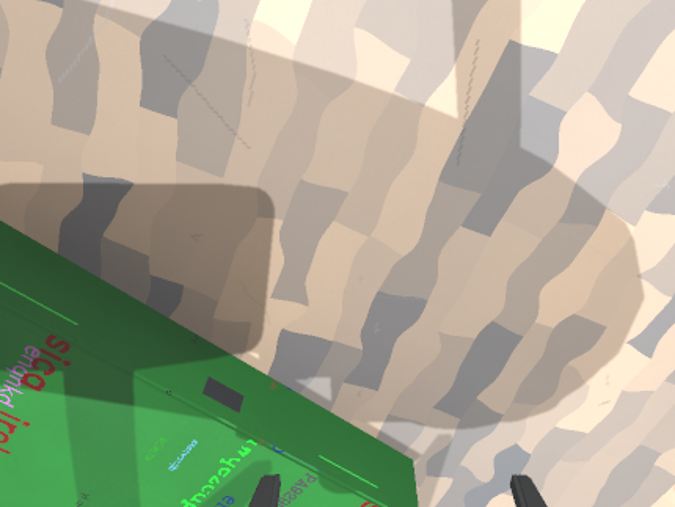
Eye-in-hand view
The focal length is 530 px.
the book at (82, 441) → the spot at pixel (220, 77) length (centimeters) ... 10.9
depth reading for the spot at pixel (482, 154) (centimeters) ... 13.8
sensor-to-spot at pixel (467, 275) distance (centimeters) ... 15.5
